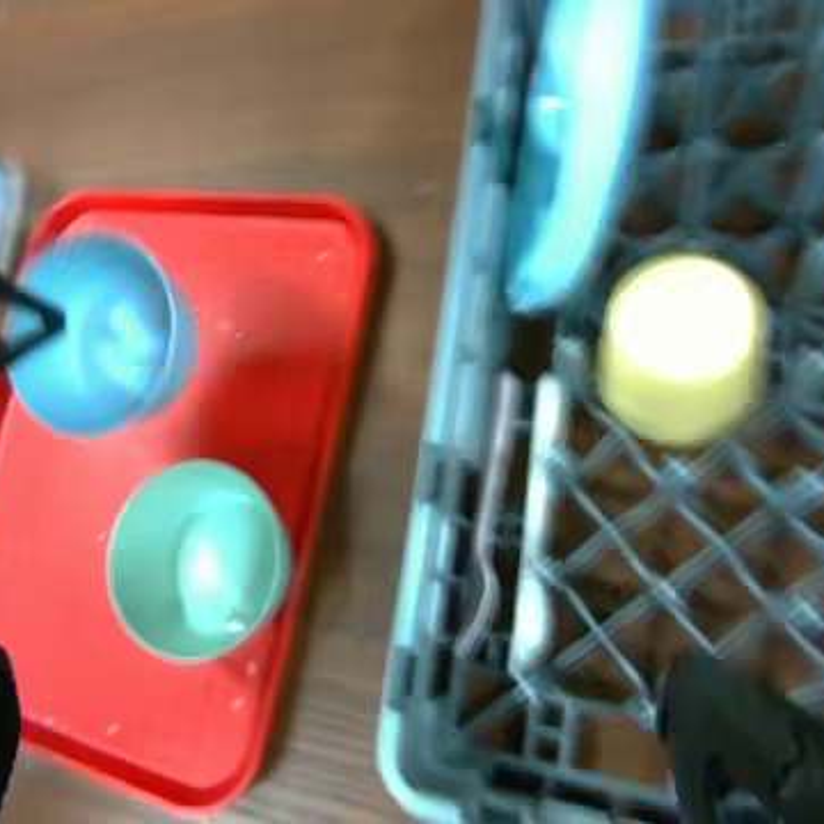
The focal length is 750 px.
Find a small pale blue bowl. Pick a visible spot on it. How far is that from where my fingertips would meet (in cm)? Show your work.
Where the fingertips would meet: pixel (337, 682), depth ≈ 9.5 cm
Small pale blue bowl: pixel (108, 369), depth ≈ 46.8 cm
Ahead = object depth - fingertip depth = 46.8 - 9.5 = 37.3 cm
Right of the fingertips ≈ -14.5 cm
Down from the fingertips ≈ -6.0 cm
Distance = √(ahead² + right² + down²) = √(37.3² + (-14.5)² + (-6.0)²) = 40.5 cm
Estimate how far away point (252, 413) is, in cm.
50.7
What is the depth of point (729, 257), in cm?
41.1
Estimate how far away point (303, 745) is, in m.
0.44
